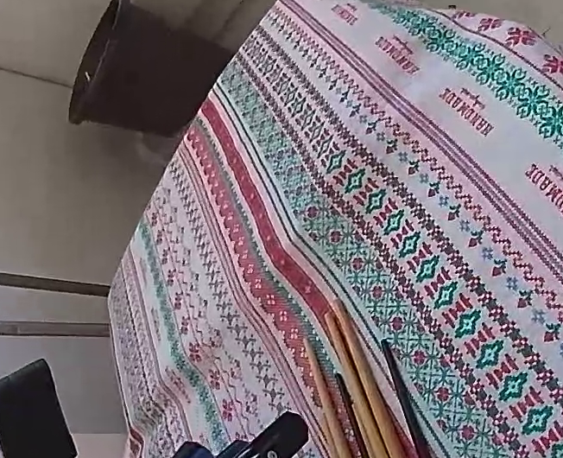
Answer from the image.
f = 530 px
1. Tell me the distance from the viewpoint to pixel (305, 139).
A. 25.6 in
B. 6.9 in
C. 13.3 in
C. 13.3 in
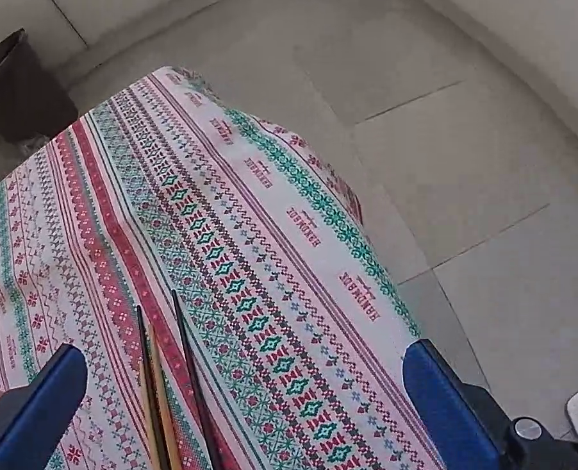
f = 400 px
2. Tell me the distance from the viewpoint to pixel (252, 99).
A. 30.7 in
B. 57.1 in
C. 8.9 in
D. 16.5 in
A. 30.7 in
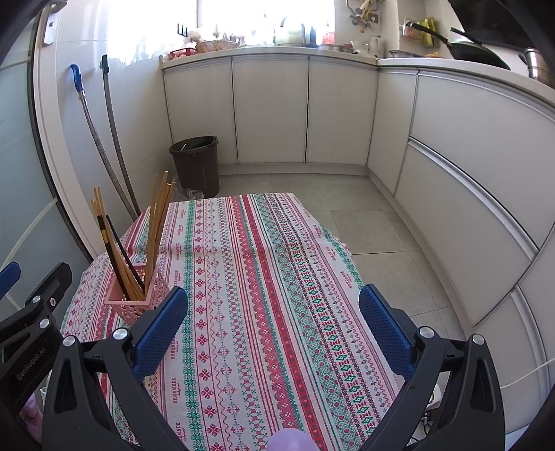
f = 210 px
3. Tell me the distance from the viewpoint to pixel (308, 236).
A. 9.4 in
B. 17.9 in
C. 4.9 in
B. 17.9 in
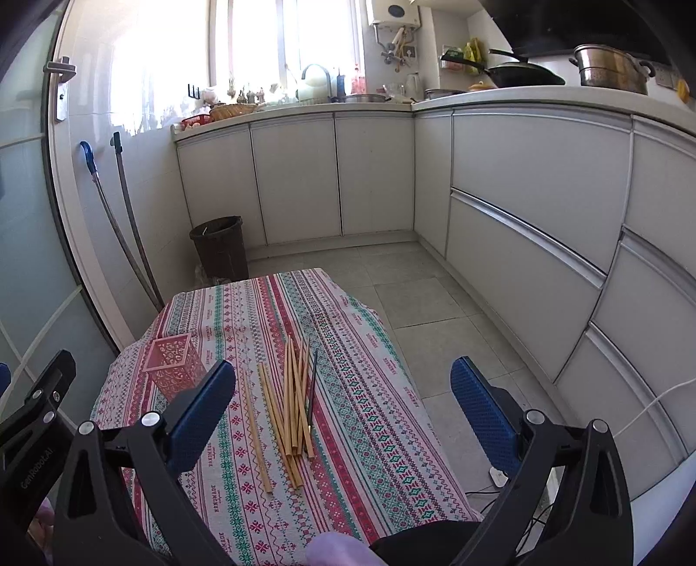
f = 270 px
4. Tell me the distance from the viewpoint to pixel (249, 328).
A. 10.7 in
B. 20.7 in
B. 20.7 in
